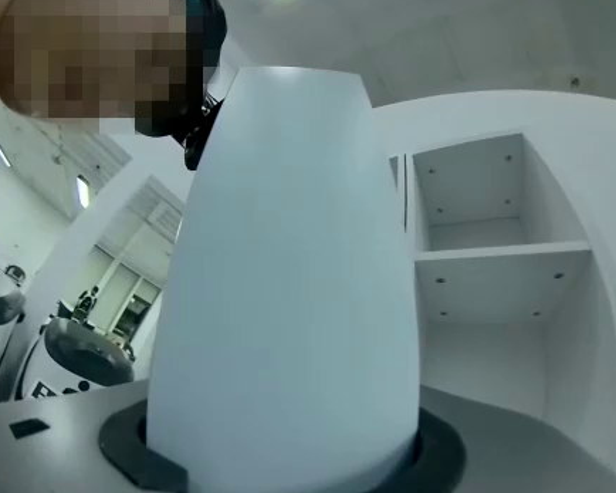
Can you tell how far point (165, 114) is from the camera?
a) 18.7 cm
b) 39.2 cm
a)
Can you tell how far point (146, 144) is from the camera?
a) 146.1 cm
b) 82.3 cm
a)
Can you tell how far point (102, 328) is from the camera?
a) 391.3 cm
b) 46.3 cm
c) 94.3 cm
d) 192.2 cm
a)
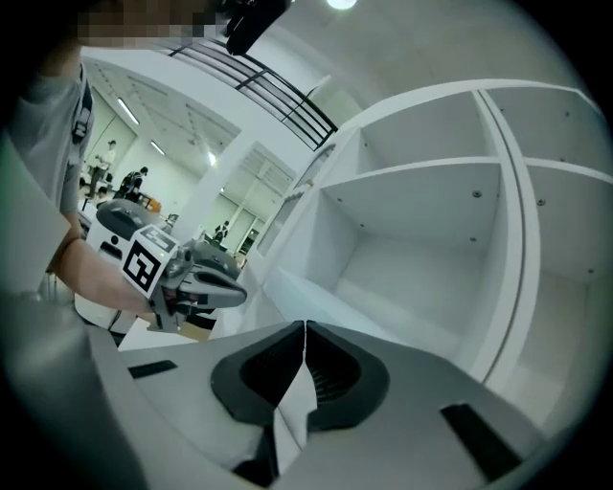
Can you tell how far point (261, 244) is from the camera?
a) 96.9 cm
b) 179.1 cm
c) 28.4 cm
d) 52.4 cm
d)
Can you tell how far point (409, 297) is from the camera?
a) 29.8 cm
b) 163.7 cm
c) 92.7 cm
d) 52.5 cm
a)
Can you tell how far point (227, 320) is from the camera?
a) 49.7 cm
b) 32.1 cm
a)
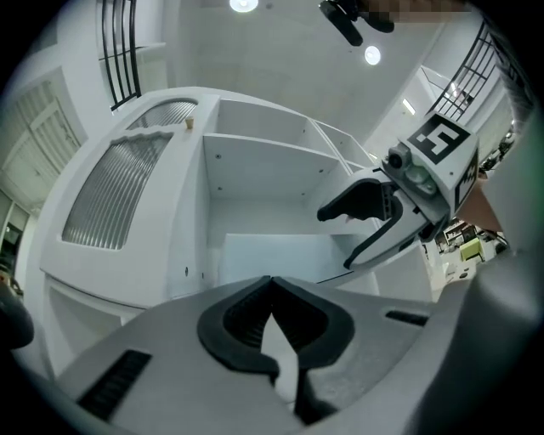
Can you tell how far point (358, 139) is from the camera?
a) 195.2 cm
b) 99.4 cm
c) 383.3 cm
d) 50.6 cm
c)
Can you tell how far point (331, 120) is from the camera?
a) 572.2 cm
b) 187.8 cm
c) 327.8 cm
c)
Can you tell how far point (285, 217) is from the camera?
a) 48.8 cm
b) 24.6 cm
a)
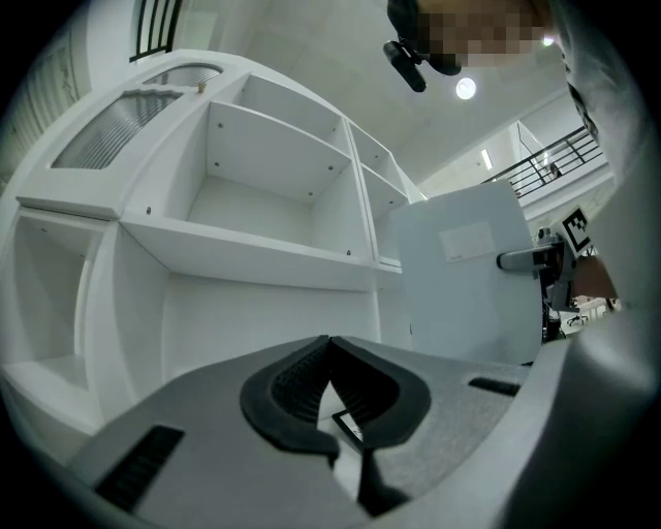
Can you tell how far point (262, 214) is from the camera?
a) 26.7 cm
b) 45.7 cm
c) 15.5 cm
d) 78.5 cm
b)
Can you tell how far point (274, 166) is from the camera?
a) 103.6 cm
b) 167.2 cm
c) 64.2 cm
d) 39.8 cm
d)
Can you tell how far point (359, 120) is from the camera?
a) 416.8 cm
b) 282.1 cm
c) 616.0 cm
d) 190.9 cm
b)
